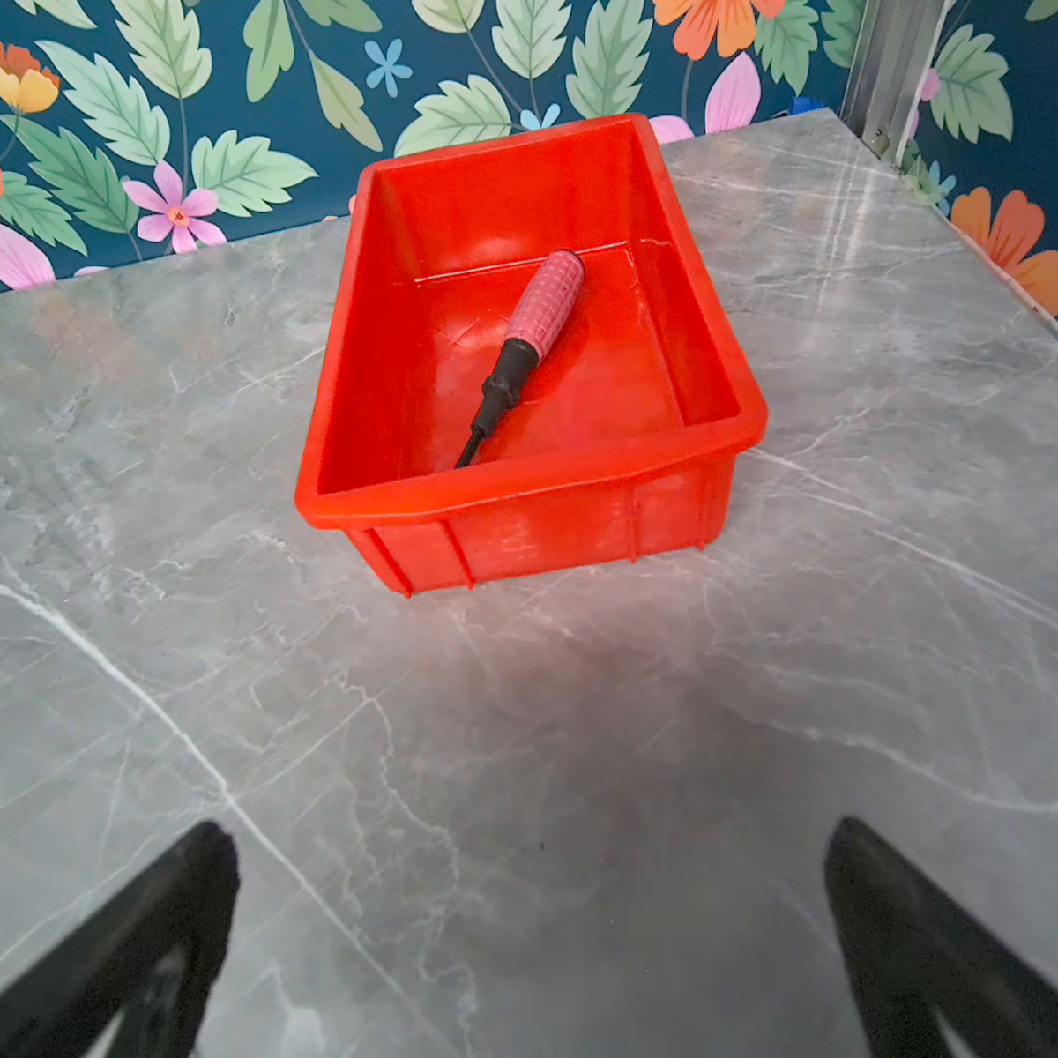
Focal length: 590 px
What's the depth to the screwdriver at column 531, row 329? 252 mm.
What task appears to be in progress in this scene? Possibly placing a tool in a container or retrieving it.
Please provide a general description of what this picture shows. The picture shows a screwdriver-like tool with a pinkish-red handle lying inside a red open-topped bin on a grey marble-patterned surface, with floral-patterned panels behind it and dark gripper fingers at the lower corners.
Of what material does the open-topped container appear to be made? Moulded plastic, apparently.
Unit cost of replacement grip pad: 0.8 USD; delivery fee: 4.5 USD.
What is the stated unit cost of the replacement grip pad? The stated unit cost of the replacement grip pad is 0.8 USD.
